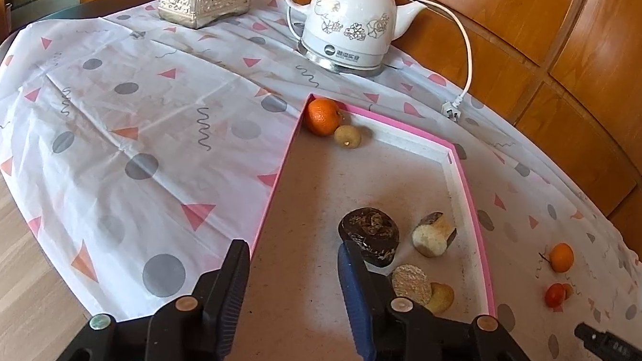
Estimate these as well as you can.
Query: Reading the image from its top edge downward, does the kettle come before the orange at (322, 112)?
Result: yes
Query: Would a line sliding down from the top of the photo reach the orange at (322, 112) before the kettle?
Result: no
